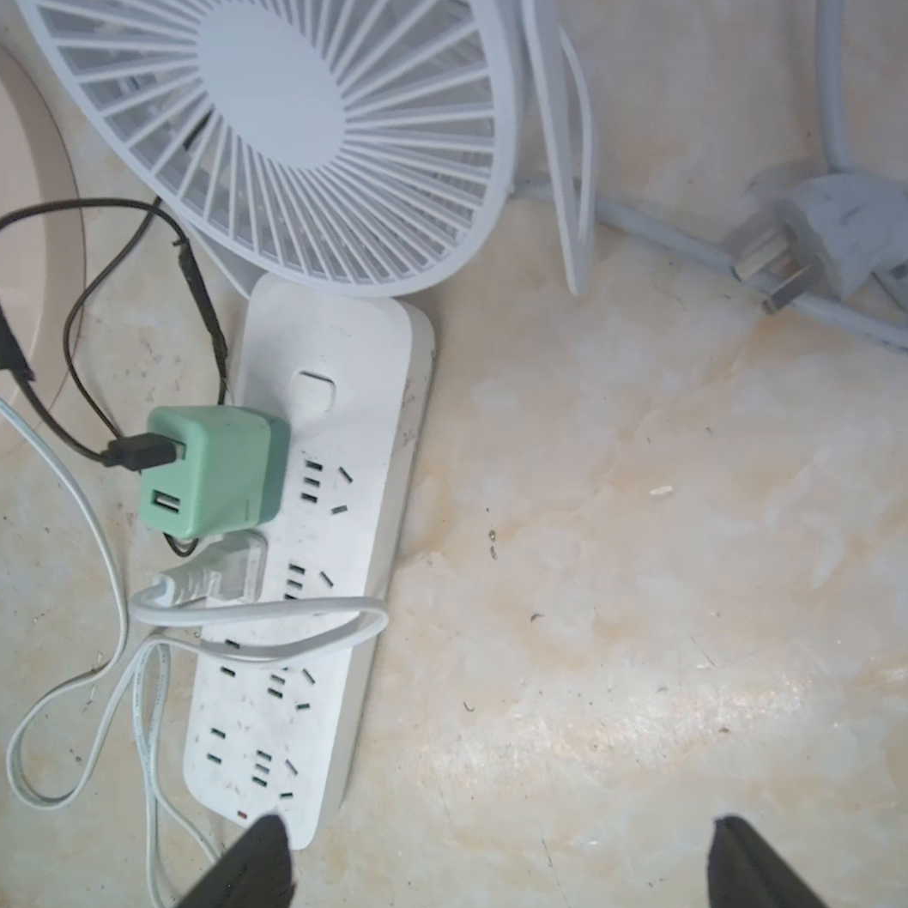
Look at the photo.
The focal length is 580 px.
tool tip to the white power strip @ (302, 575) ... 0.163 metres.
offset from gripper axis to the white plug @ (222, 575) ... Left: 0.109 metres / down: 0.039 metres.
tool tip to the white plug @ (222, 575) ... 0.166 metres.
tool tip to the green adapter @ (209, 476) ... 0.149 metres.
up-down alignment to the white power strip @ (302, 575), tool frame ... Down: 0.047 metres.
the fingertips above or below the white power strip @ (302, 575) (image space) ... Below.
